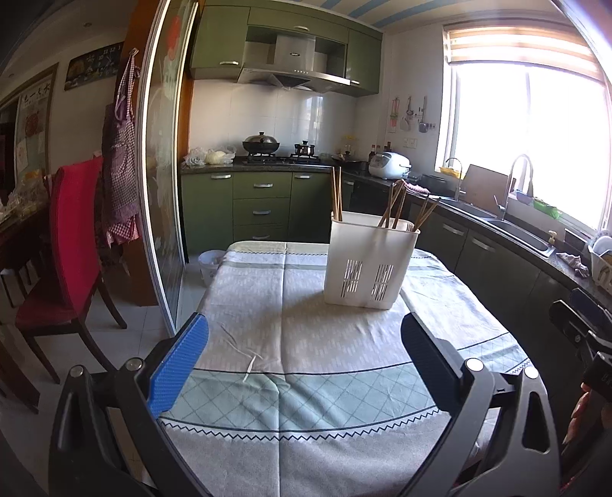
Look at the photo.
Q1. Checking: how far is the cloth-covered worktop at pixel (306, 382) from my camera right now?
A1. 266 millimetres

Q2. What is the distance between the camera and the spot at pixel (187, 229)?
A2. 1711 millimetres

Q3. Next: the spot at pixel (496, 288) or the spot at pixel (138, 333), which is closer to the camera?
A3. the spot at pixel (496, 288)

Q4. Of the spot at pixel (329, 181) and the spot at pixel (175, 99), which has the smaller depth?
A4. the spot at pixel (175, 99)

Q5. Farther one, the spot at pixel (125, 234) or the spot at pixel (210, 339)?
A5. the spot at pixel (125, 234)

Q6. How far from the cloth-covered worktop at pixel (306, 382) is the spot at pixel (187, 229)?
A6. 1749 millimetres

Q7. Distance of the spot at pixel (210, 339) relative to the spot at pixel (496, 288)?
A7. 1051 millimetres

